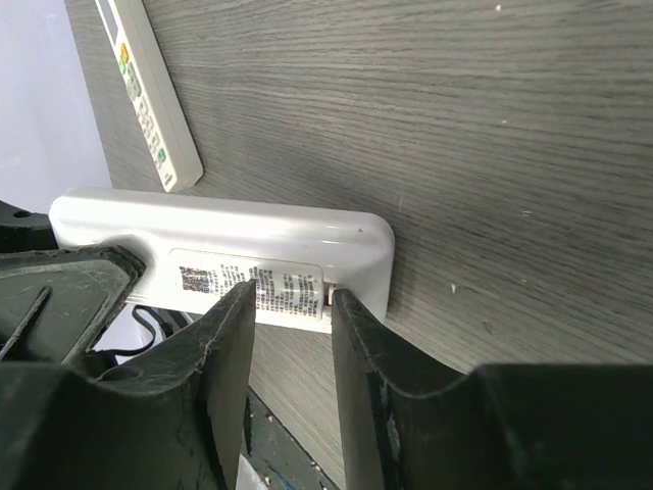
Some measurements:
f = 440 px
What depth does the camera see point (243, 351) at, in centimetres?

Roughly 11.9 cm.

How far away from the viewer does point (89, 262) sit, in centimetres?

Point (89, 262) sits about 15.3 cm away.

Estimate, in the real 3D scene, the distance from point (116, 371) to point (152, 289). (Unit: centimetres)

Just about 9.8 cm.

Point (152, 289) or point (171, 155): which one is farther away from the camera?

Point (171, 155) is more distant.

quick check: point (363, 409) or point (422, 128) closer to cam?

Going with point (363, 409).

